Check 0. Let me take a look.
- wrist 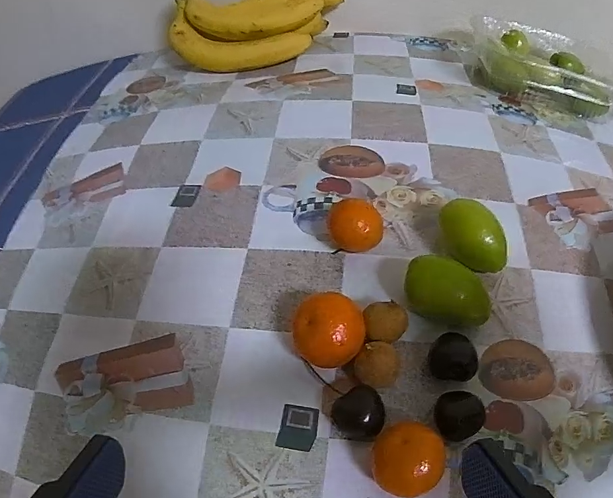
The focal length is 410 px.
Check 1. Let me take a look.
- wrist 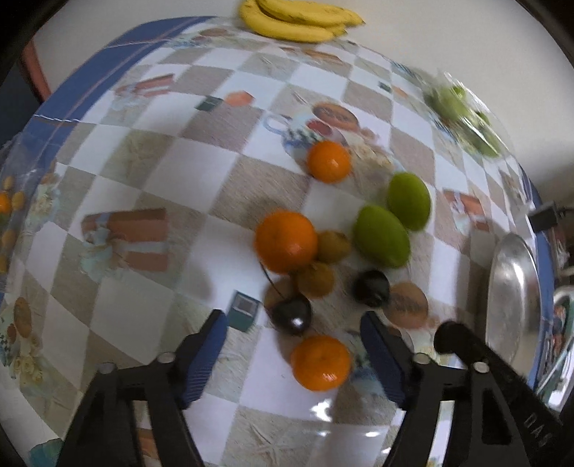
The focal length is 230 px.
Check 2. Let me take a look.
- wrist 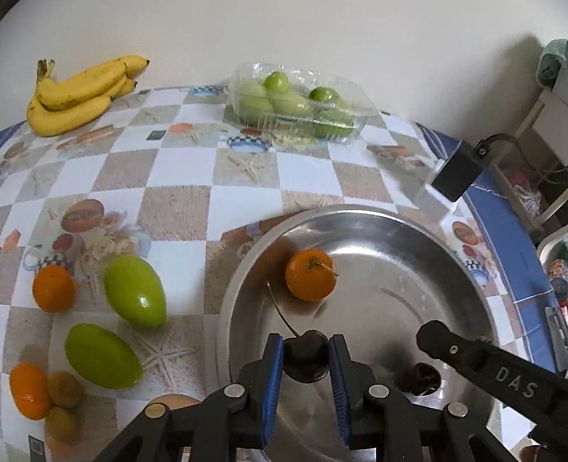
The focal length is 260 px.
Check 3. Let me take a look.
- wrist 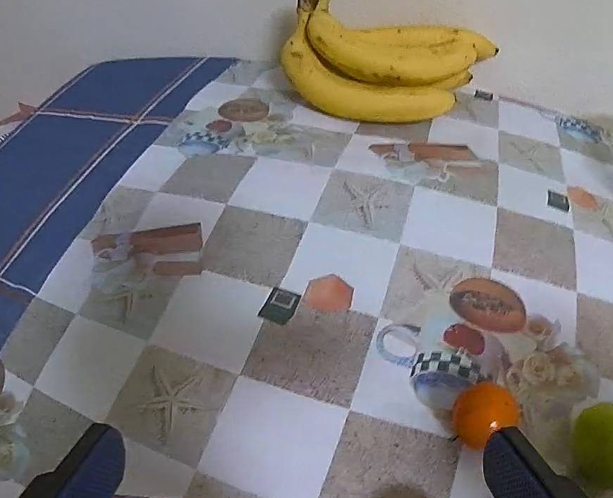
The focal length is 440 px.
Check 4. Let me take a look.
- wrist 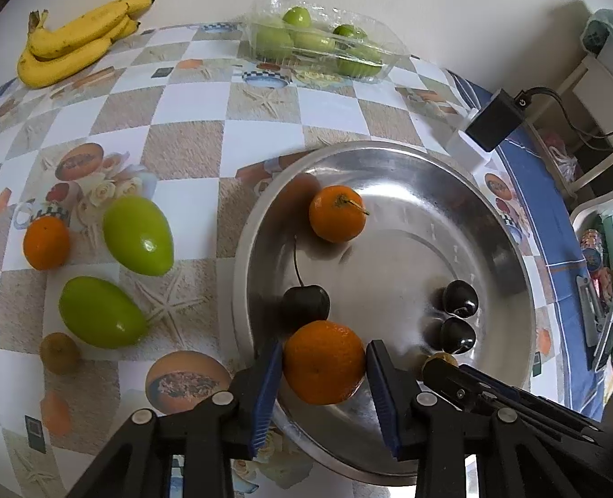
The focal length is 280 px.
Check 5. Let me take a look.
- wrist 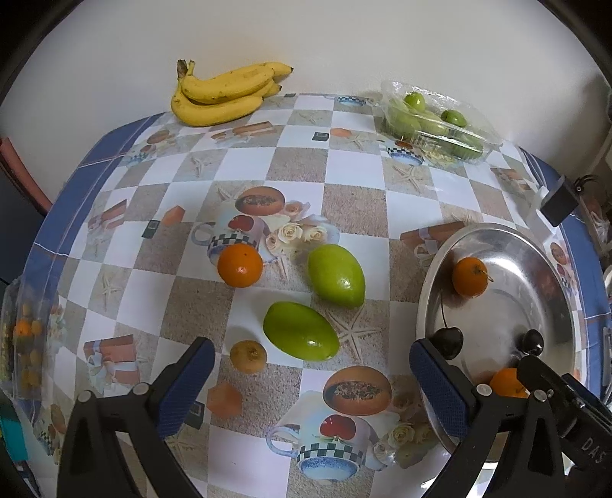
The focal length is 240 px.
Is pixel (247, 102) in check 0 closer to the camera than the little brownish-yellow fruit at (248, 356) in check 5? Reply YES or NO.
NO
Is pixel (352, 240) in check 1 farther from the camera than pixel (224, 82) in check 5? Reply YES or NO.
NO
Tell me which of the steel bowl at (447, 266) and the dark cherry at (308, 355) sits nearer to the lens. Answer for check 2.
the dark cherry
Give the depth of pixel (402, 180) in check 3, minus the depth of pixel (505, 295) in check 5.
153 mm
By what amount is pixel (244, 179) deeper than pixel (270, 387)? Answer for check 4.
105 mm
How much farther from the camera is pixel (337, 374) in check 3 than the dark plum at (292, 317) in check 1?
109 mm
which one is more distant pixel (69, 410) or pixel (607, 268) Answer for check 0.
pixel (607, 268)
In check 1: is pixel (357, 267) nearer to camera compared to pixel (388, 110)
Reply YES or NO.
YES
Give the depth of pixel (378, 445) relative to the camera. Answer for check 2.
53 mm
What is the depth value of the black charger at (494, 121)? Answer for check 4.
218 mm
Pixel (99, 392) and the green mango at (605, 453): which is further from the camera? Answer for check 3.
pixel (99, 392)
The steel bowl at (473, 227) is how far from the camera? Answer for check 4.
214 mm
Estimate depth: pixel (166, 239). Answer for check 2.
202 mm
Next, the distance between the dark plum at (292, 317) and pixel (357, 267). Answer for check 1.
68 mm
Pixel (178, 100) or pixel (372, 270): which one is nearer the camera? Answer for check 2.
pixel (372, 270)
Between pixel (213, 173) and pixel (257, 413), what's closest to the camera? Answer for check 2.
pixel (257, 413)
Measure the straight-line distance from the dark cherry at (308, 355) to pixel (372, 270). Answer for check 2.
126 mm
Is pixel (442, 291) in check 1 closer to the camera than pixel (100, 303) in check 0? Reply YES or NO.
YES
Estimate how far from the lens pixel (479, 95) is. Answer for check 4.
403 mm
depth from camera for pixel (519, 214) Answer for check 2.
393 mm
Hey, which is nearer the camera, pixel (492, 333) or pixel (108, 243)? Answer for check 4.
pixel (108, 243)
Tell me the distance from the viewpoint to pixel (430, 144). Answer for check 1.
236 mm
